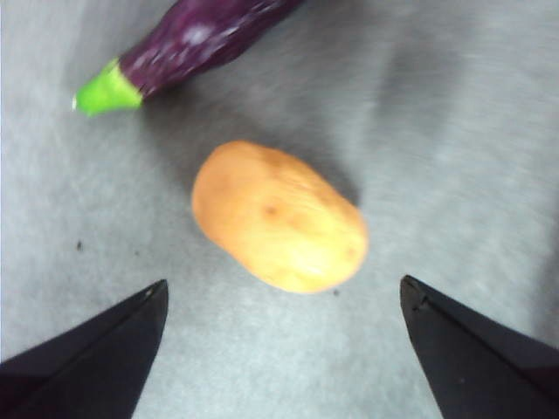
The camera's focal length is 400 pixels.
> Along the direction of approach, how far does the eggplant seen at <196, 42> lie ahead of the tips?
2.9 inches
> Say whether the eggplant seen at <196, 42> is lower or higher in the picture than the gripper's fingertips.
higher
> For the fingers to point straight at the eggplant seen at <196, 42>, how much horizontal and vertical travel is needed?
1.5 inches to the left and 3.1 inches up
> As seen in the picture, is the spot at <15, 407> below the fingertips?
yes
